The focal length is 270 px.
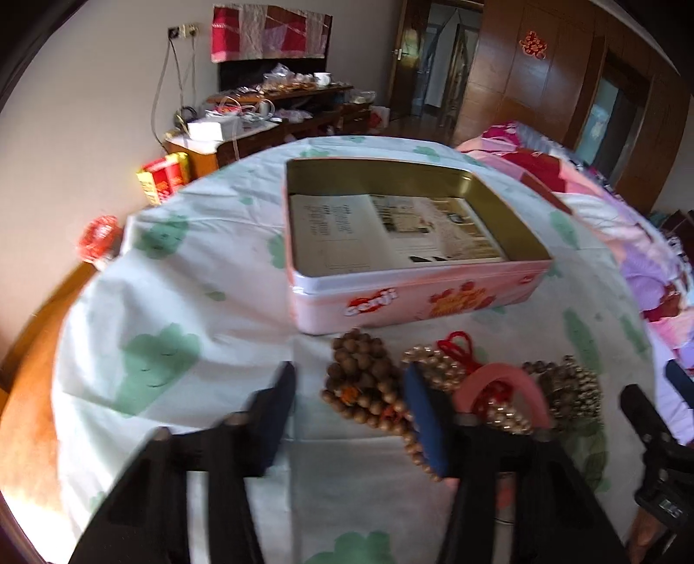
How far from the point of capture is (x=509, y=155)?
2.190 ft

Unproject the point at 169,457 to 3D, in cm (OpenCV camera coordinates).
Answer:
(-5.4, 4.7, 5.5)

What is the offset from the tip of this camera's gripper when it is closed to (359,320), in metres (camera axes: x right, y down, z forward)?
(0.005, -0.023, 0.016)

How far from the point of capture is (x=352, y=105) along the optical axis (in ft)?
4.82

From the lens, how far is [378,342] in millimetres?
134

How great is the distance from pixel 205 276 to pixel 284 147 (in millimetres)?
242

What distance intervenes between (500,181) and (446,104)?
4536mm

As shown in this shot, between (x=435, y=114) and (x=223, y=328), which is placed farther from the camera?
(x=435, y=114)

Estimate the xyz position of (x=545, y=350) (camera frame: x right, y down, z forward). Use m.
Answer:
(0.149, 0.039, 0.161)

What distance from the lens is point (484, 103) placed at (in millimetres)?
1983

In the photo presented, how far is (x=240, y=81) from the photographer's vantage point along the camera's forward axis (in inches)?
38.47

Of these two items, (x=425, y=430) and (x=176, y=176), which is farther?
(x=176, y=176)

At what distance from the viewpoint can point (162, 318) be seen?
0.13 meters

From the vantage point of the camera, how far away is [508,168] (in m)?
0.51

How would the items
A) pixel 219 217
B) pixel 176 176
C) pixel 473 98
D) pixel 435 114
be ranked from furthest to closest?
1. pixel 435 114
2. pixel 473 98
3. pixel 176 176
4. pixel 219 217

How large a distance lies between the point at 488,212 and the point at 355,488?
26.3 cm

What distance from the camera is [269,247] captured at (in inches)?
7.60

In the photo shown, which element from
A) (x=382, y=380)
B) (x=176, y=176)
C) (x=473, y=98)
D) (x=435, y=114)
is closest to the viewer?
(x=382, y=380)

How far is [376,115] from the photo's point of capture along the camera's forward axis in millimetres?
2203

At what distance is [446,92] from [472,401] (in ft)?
16.64

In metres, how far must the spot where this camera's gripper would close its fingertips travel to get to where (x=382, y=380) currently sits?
0.02

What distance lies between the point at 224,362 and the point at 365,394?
0.243 ft

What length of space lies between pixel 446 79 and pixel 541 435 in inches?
204.39

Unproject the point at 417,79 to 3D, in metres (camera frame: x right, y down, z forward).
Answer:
(0.972, -3.139, 2.754)

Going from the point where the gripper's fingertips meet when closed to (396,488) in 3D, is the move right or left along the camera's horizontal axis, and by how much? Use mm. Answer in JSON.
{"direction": "right", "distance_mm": 22}

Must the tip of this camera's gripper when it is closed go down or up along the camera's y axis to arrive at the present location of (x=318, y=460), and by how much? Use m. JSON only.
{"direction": "down", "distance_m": 0.038}

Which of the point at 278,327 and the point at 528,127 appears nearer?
the point at 278,327
